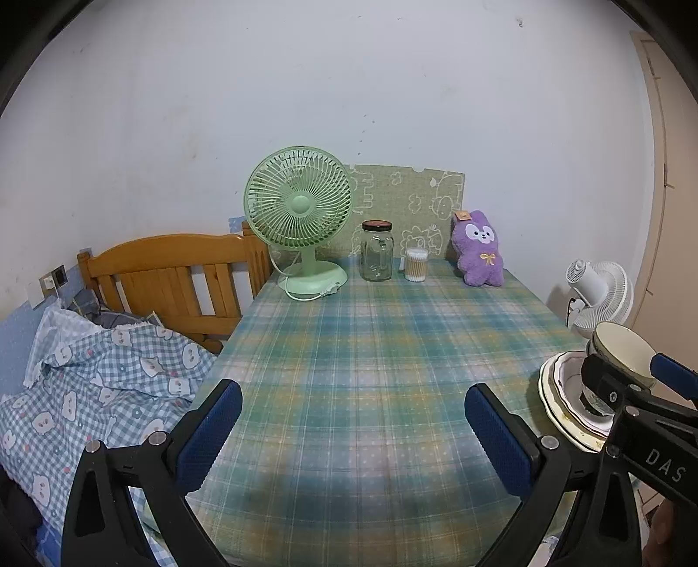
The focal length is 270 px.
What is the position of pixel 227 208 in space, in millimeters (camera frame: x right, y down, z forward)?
(-367, -284, 699)

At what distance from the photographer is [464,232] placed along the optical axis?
0.66 m

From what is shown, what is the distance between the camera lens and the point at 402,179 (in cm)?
67.0

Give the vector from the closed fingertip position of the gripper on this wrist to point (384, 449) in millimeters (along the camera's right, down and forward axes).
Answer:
(37, 129, 139)

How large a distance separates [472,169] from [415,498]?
0.78 meters

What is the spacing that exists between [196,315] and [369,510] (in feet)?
2.89

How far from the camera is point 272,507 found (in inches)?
7.94

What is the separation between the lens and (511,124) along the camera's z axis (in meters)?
0.56

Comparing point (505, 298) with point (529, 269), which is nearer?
point (505, 298)

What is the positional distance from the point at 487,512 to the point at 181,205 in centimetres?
99.3

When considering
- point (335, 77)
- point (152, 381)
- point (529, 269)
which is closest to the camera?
point (335, 77)

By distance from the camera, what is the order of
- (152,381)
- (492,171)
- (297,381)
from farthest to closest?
(492,171)
(152,381)
(297,381)

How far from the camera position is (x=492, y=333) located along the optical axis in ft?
1.51

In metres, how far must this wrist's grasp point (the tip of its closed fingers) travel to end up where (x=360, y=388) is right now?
0.24

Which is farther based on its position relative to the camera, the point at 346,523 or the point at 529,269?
the point at 529,269

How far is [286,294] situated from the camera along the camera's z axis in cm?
59.6

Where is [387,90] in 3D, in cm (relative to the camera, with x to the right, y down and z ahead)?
(9.5, -57.0, 54.4)

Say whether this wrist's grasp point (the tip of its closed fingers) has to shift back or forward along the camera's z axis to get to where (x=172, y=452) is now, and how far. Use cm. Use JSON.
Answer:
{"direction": "back", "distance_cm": 7.3}

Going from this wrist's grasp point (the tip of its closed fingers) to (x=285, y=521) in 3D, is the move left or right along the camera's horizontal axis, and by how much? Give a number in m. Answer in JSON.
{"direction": "left", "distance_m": 0.064}

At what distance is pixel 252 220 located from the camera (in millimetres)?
488

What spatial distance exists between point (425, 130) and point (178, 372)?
3.310ft

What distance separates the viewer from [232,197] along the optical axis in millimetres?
684

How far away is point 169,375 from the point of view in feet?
2.13

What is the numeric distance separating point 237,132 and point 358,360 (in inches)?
26.99

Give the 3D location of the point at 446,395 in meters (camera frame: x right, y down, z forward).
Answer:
(0.129, 0.125, 0.337)

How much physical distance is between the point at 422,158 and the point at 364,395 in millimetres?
623
